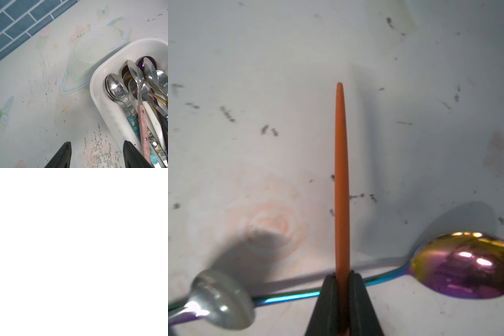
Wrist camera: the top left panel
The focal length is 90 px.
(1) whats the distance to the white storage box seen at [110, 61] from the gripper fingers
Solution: ~14.5 cm
